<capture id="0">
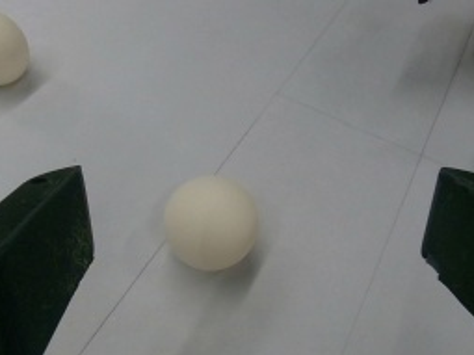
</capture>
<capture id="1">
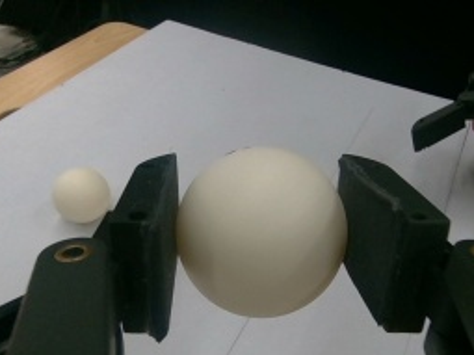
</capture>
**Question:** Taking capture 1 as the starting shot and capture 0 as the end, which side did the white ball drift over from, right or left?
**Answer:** Left

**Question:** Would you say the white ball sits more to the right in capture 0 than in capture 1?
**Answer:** Yes

